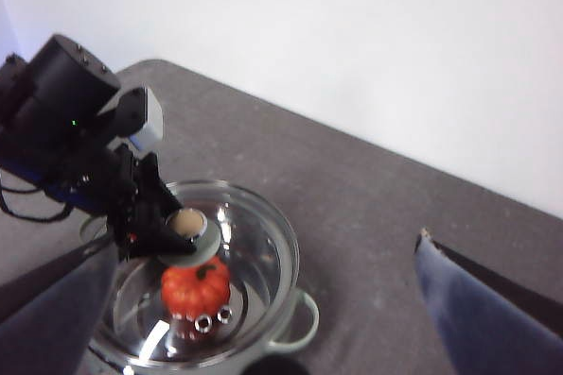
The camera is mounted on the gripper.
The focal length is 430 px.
Q: How far to go forward till I'm level with the pumpkin at <196, 288> (millimeters)? Digits only.
A: 290
Q: Would you need to slide right to line up with the pumpkin at <196, 288>? (yes/no)
A: No
Q: In the robot's wrist image, does the tool tip move up or down to aim at the pumpkin at <196, 288>?
A: down
